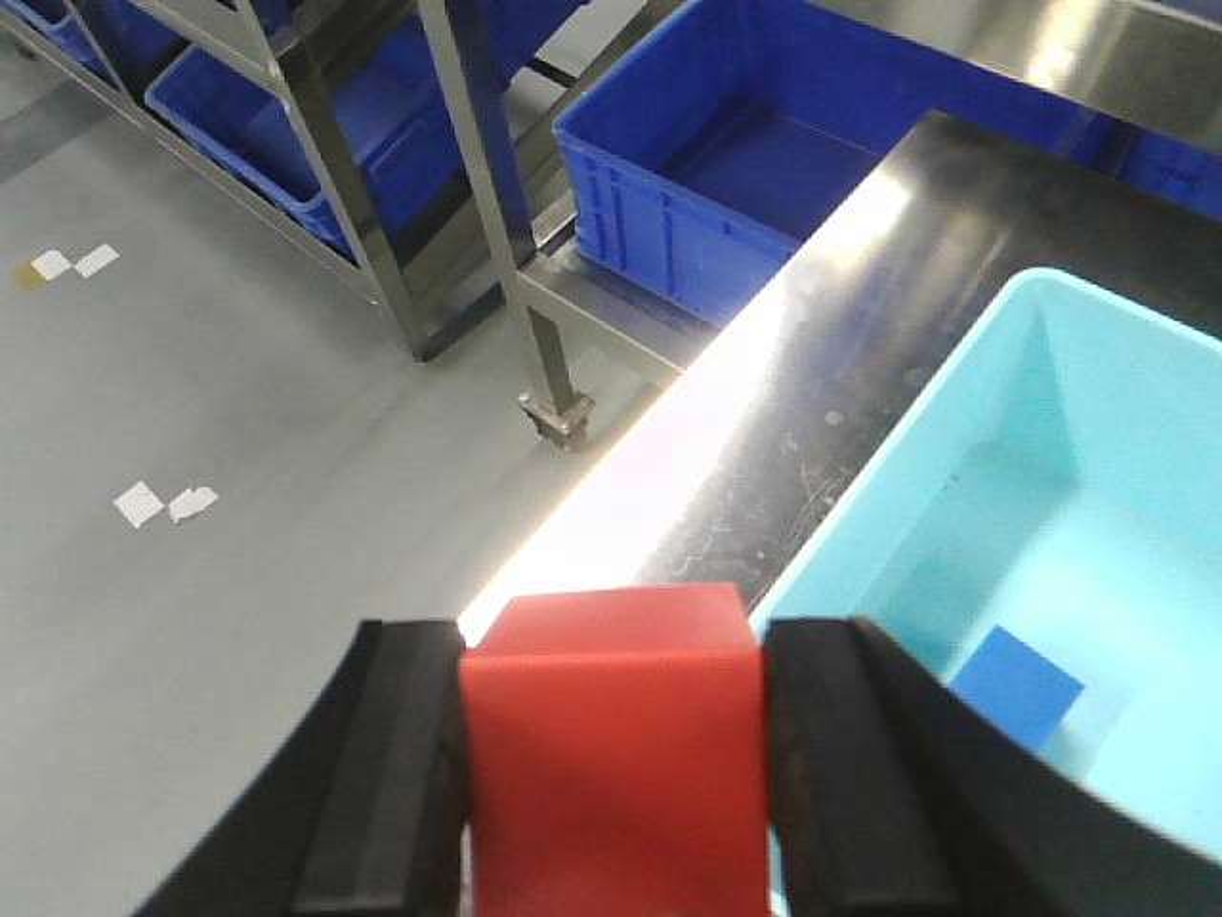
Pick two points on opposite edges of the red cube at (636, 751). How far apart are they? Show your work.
Physical span ≈ 3.2 cm
Endpoints: (470, 755), (764, 749)
Span in the image = √((764 - 470)² + (755 - 749)²) = 294 px
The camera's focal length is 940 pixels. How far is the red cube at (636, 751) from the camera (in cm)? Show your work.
Distance from the camera = focal length × physical span / span in the image = 940 × 3.2 / 294 = 10.2 cm
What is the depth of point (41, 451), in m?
1.50
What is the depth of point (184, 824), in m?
1.13
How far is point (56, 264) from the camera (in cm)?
177.8
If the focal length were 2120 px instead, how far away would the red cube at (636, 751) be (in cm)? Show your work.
Distance from the camera = focal length × physical span / span in the image = 2120 × 3.2 / 294 = 23.1 cm
